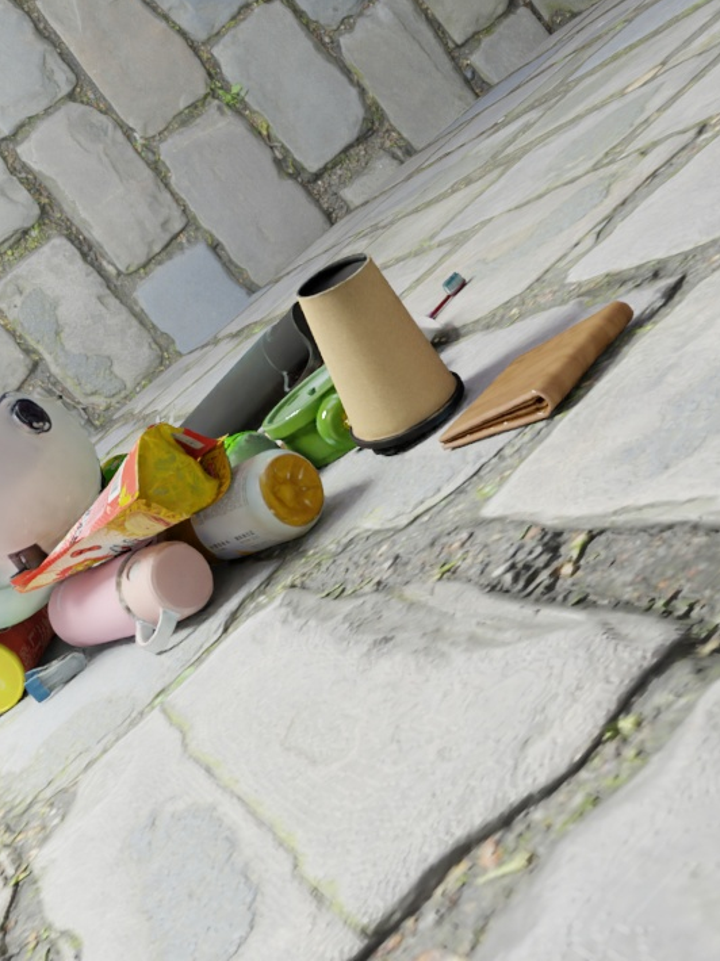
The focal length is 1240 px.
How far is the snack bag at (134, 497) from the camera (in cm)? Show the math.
Edges: (172, 425), (24, 592)
Real span parallel to the image plane ≈ 17.5 cm
Apparent span = √((172 - 24)² + (592 - 425)²) = 223 px
Distance from the camera = focal length · real span / apparent span = 1240 · 17.5 / 223 = 97.3 cm
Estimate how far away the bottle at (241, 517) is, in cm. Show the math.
Edges: (210, 556), (308, 460)
Real span parallel to the image plane ≈ 10.8 cm
Apparent span = √((308 - 210)² + (556 - 460)²) = 137 px
Distance from the camera = focal length · real span / apparent span = 1240 · 10.8 / 137 = 97.8 cm
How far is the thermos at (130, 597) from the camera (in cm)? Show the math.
Edges: (55, 634), (212, 571)
Real span parallel to the image plane ≈ 13.6 cm
Apparent span = √((212 - 55)² + (634 - 571)²) = 169 px
Distance from the camera = focal length · real span / apparent span = 1240 · 13.6 / 169 = 99.8 cm
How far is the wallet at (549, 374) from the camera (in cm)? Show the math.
Edges: (473, 442), (617, 300)
Real span parallel to the image plane ≈ 13.1 cm
Apparent span = √((617 - 473)² + (442 - 300)²) = 202 px
Distance from the camera = focal length · real span / apparent span = 1240 · 13.1 / 202 = 80.4 cm
